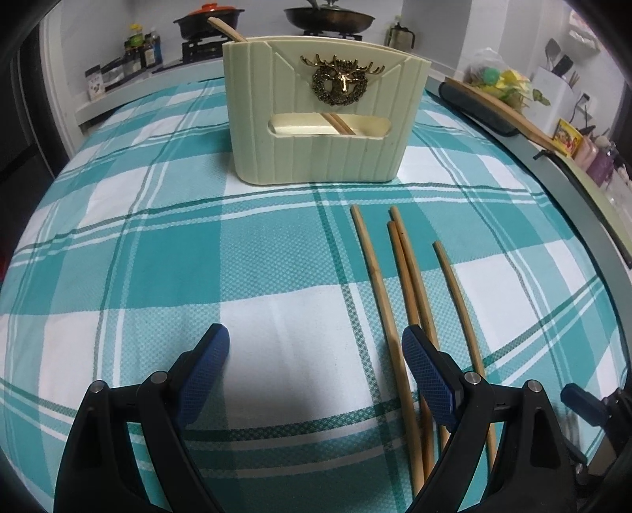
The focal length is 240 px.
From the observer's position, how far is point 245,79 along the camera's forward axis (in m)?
0.12

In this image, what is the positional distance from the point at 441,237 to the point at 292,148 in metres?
0.14

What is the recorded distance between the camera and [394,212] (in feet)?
0.62

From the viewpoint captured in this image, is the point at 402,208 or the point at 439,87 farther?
the point at 439,87

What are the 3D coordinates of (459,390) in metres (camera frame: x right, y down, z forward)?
(0.049, 0.044, 0.063)

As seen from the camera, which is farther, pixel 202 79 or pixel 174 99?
pixel 202 79

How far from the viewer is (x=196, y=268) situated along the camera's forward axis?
0.491 feet

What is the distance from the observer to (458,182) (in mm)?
238

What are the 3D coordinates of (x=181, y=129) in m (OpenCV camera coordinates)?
(-0.189, -0.189, 0.275)

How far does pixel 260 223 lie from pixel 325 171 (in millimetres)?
74

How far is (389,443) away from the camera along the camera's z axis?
0.314 ft

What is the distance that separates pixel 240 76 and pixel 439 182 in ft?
0.72

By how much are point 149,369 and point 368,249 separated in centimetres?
16.1

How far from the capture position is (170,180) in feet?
0.67

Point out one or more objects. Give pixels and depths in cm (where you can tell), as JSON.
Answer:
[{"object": "tablecloth", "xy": [158, 244], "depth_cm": 15.8}, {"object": "holder", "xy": [324, 118]}]

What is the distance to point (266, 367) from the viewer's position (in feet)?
0.39

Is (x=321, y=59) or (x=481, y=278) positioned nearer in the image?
(x=321, y=59)

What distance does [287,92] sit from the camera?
137 millimetres
